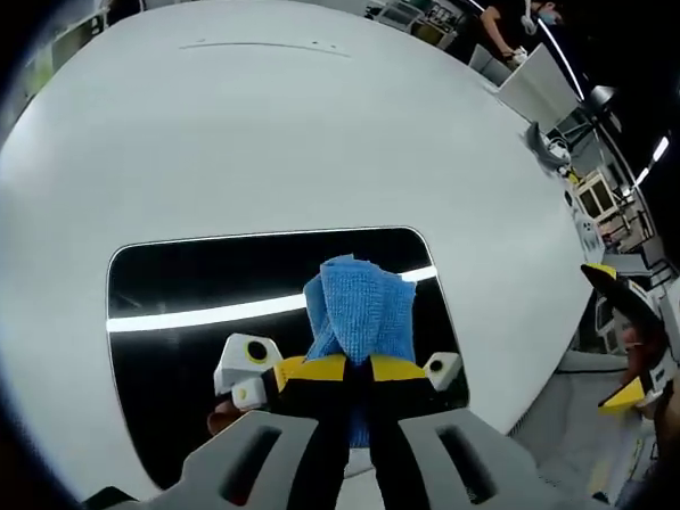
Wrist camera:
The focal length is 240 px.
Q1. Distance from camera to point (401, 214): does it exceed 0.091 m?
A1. yep

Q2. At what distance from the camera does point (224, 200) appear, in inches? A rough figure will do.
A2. About 6 in.

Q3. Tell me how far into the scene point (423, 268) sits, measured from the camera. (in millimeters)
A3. Somewhere near 182 mm.

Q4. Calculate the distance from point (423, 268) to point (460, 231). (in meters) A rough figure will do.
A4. About 0.08 m.

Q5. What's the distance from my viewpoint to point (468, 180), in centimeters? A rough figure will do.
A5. 27 cm.

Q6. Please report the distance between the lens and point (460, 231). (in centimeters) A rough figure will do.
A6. Roughly 22 cm from the viewpoint.

